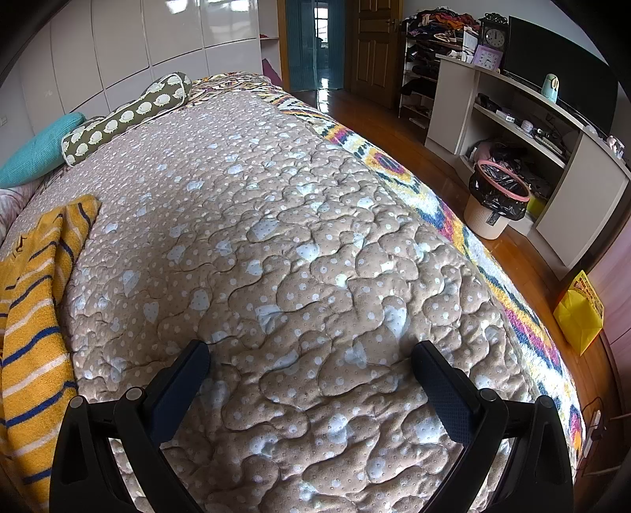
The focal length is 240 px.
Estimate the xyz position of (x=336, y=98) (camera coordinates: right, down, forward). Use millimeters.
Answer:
(280, -1906, 2161)

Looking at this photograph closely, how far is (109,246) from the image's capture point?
0.155 metres

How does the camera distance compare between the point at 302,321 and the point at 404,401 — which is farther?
the point at 302,321

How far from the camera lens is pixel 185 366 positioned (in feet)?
0.258

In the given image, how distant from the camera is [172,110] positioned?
46.4 cm

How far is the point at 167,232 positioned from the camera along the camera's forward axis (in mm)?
155

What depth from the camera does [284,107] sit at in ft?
1.117

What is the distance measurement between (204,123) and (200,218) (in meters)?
0.269

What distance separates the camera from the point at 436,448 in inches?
2.92

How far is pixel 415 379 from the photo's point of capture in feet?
0.309

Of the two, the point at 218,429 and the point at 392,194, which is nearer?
the point at 218,429

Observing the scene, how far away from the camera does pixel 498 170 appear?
0.762 metres

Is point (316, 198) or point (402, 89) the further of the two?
point (402, 89)

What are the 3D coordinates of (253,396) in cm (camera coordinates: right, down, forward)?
(-2.5, 5.3, 9.2)

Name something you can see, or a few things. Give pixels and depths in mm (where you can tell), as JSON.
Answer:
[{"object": "yellow bag", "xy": [580, 315]}, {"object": "teal pillow", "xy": [35, 154]}, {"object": "brown quilted bedspread", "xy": [296, 257], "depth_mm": 135}, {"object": "bin", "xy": [497, 205], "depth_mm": 727}, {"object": "green bolster", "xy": [126, 115]}]

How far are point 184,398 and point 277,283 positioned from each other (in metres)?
0.073

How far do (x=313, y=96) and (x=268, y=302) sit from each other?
115.43 inches

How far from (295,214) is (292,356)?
92mm
